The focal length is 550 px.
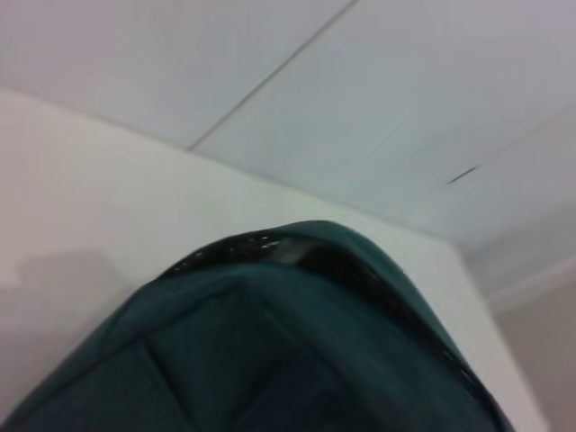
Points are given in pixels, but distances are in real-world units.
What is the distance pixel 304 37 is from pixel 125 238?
20.8 cm

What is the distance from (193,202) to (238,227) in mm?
57

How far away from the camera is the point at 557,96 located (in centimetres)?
61.1

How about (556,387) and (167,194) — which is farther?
(556,387)

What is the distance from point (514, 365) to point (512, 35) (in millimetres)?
607

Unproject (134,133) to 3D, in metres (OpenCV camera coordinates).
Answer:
(-0.128, -0.074, 0.479)

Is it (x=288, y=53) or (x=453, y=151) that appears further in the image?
(x=453, y=151)

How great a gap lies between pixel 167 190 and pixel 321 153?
186 mm

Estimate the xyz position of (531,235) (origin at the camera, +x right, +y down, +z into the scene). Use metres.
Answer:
(0.469, 0.032, 1.040)

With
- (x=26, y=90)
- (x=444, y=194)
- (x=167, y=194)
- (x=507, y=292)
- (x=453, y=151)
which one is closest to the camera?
(x=26, y=90)

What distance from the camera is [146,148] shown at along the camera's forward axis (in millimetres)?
482

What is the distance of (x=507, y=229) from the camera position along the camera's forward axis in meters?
0.97

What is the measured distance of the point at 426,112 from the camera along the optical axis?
57.0 cm

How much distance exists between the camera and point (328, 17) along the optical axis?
0.42 meters

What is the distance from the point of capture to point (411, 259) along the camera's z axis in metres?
0.81

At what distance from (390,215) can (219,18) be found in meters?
0.47

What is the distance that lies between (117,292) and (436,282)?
1.914ft

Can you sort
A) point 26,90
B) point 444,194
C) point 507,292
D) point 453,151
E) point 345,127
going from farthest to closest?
point 507,292
point 444,194
point 453,151
point 345,127
point 26,90

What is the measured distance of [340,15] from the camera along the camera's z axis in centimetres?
42.3

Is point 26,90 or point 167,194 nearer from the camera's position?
point 26,90

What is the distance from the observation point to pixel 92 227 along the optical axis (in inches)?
15.42

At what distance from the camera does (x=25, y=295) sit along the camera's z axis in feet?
1.07

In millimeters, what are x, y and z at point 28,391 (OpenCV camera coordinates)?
(-137, 94, 300)
